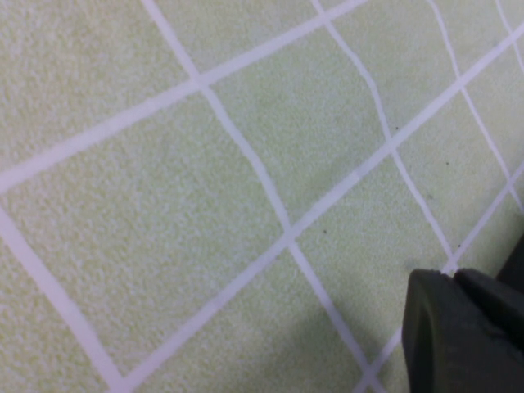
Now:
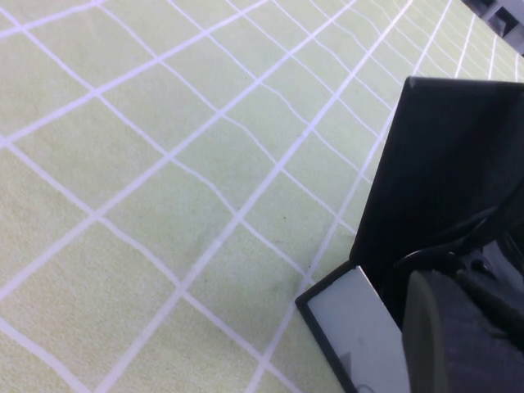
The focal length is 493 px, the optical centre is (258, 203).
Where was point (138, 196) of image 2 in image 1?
[267, 70]
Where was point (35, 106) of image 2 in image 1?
out of view
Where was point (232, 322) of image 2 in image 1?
[343, 305]
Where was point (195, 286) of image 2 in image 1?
[308, 235]
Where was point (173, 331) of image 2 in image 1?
[264, 300]
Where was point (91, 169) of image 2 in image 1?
[211, 0]
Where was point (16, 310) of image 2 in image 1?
[37, 210]
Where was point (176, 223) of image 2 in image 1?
[308, 129]
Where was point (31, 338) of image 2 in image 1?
[50, 265]
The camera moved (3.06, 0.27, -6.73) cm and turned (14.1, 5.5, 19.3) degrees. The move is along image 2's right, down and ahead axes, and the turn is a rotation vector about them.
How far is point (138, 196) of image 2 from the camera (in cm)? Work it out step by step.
Same point in image 1: (267, 70)
Lens distortion: small
Corrected for the turn = (267, 70) rotated by (-14.1, -5.5, -19.3) degrees = (197, 204)
Shift in x = 197 - 138 = 59 px
Pixels from centre = 197 - 258 = -61 px
Depth = (focal length × move right - pixels from centre × move ahead) / shift = (493 × 3.06 - (-61) × (-6.73)) / 59 = (1508.58 - 410.53) / 59 = 1098.05 / 59 = 18.6 cm
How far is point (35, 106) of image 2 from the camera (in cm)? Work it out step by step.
Same point in image 1: out of view, so can't triangulate
Depth ≈ 18.5 cm
